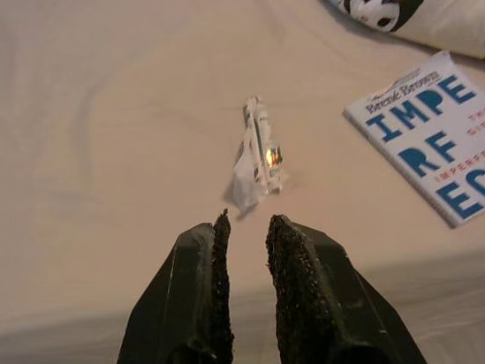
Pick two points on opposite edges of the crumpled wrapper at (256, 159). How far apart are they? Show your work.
Physical size ≈ 5.8 cm
Endpoints: (237, 155), (282, 165)
Size in pixels = √((282 − 237)² + (165 − 155)²) = 46 px
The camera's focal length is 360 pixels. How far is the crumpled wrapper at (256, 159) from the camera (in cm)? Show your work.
Depth = focal length × physical size ÷ size in pixels = 360 × 5.8 ÷ 46 = 45.4 cm
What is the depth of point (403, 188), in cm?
39.8
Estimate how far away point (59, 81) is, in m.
0.532
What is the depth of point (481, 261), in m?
0.378
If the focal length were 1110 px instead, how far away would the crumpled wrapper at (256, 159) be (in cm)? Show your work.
Depth = focal length × physical size ÷ size in pixels = 1110 × 5.8 ÷ 46 = 140.0 cm
